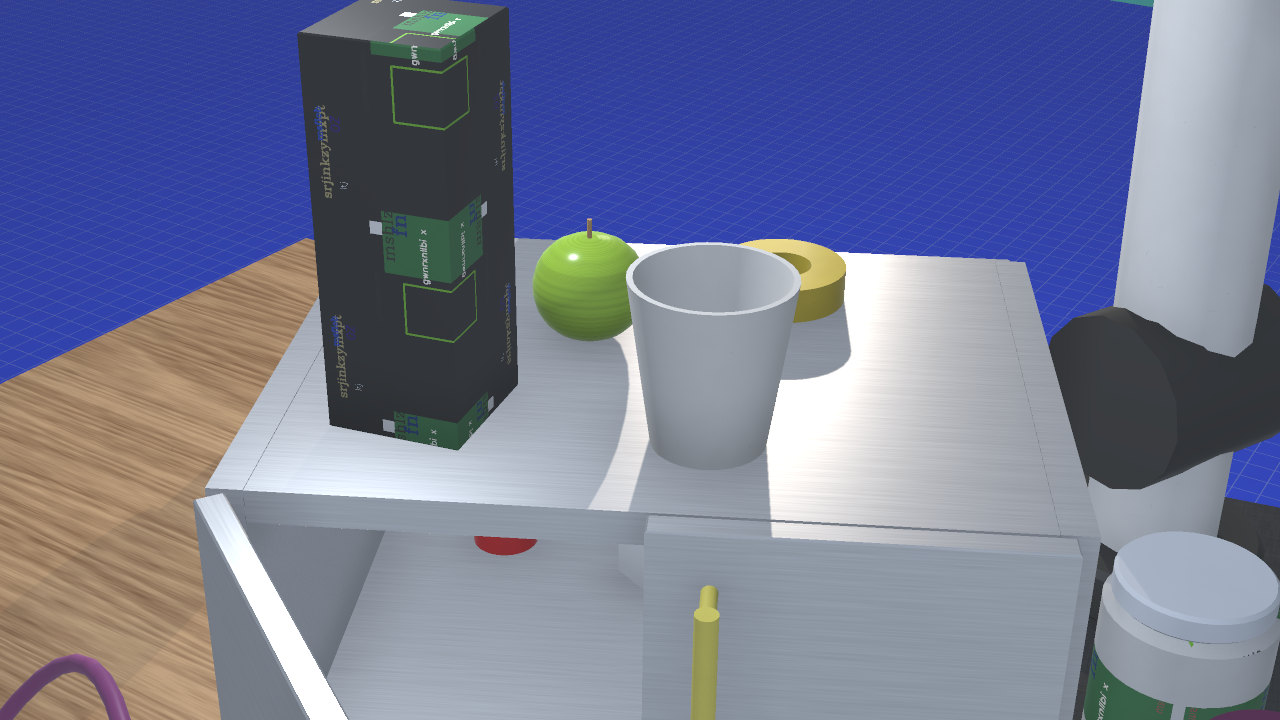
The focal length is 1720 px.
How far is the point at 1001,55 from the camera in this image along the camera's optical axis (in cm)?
490.7

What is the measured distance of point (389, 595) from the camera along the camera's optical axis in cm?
100.3

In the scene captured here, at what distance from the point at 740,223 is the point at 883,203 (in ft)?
1.163

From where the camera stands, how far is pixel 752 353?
75.2 centimetres

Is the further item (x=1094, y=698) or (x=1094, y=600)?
(x=1094, y=600)

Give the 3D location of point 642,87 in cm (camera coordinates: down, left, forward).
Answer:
(-73.4, -0.7, 461.8)

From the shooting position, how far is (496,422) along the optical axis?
2.697 ft

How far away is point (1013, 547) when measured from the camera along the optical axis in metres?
0.731

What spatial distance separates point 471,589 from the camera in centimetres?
100.9

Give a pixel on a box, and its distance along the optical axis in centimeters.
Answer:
(413, 214), 74.9 centimeters

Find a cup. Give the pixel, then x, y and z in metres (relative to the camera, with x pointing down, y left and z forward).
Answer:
(711, 354), at (-0.002, -0.031, 0.747)

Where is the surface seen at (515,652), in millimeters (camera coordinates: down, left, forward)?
(163, 69, 956)

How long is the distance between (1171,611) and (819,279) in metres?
0.249

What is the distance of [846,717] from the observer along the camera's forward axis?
0.775 meters

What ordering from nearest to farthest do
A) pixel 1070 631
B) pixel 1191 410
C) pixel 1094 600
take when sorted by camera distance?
pixel 1070 631 < pixel 1191 410 < pixel 1094 600

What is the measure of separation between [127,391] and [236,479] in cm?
52.3

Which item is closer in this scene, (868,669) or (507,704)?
(868,669)

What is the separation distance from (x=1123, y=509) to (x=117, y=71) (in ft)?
13.648

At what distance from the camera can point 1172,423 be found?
0.933 m
